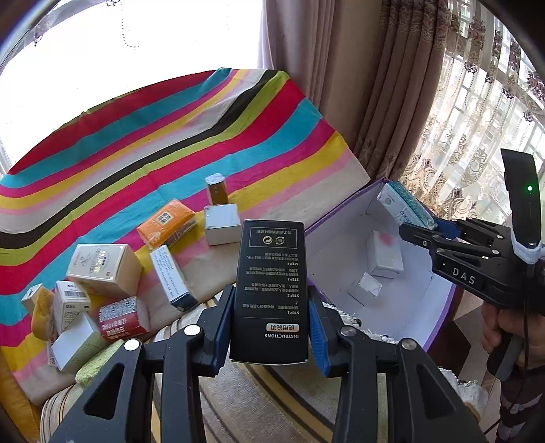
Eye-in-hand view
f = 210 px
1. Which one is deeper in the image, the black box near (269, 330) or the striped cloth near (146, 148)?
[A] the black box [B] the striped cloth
B
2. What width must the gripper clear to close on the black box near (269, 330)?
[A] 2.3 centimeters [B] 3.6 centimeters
B
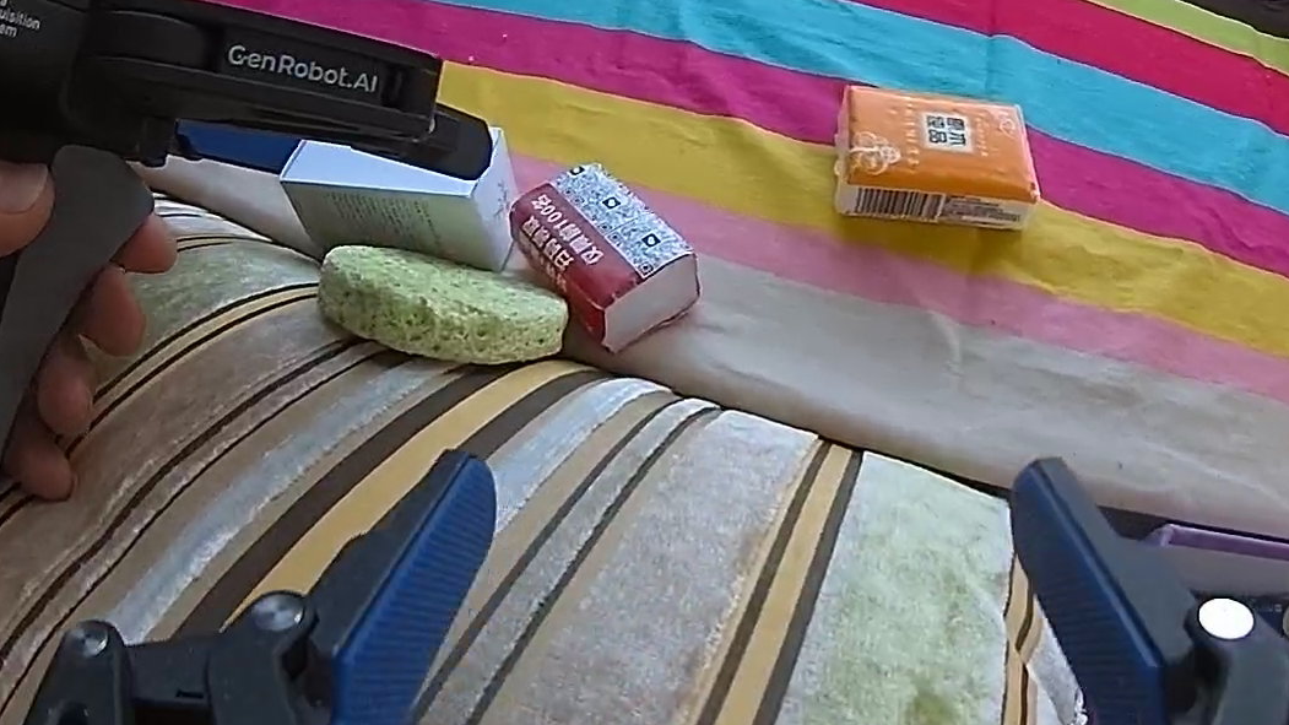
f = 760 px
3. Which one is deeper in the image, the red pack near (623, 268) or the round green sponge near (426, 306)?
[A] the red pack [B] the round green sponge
A
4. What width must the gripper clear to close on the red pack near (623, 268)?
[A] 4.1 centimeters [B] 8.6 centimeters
A
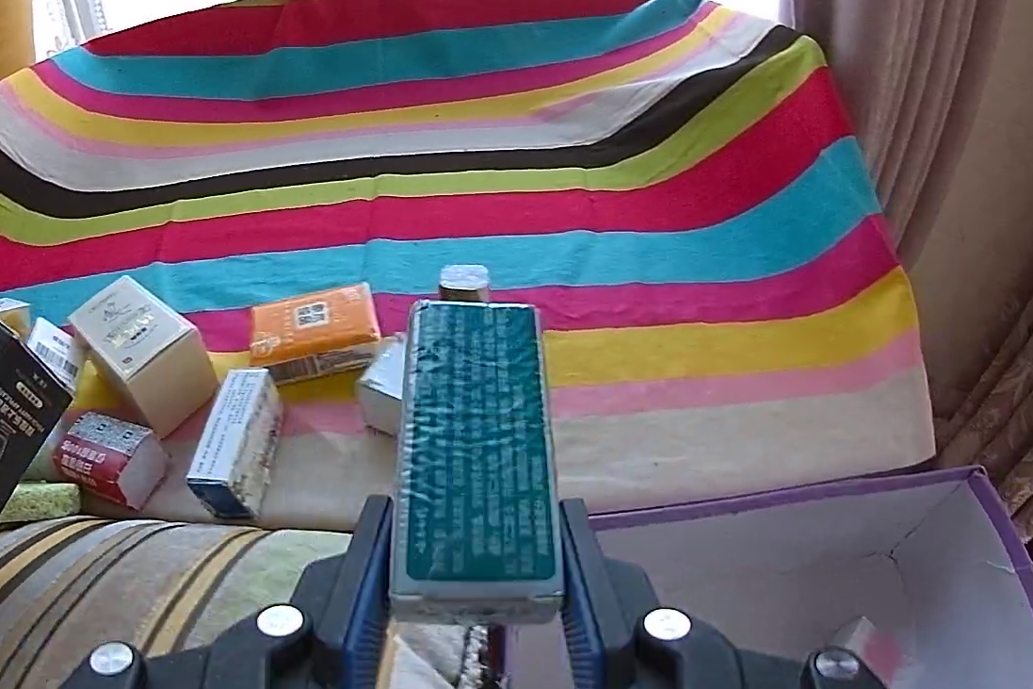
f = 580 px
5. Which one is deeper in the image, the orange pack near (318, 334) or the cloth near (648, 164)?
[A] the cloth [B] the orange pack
A
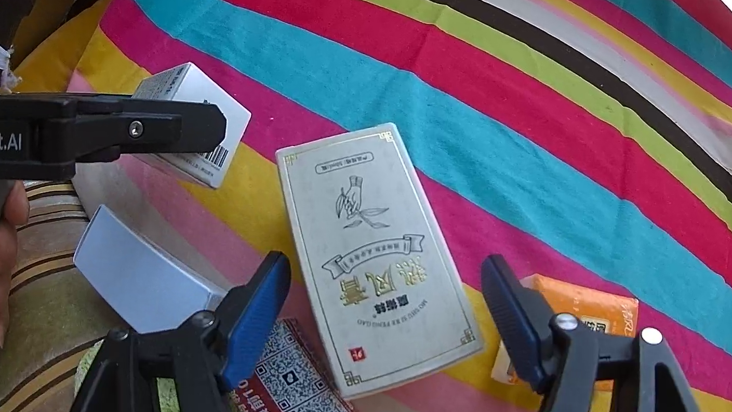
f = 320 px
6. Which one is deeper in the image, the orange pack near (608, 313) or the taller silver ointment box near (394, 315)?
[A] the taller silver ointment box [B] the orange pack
B
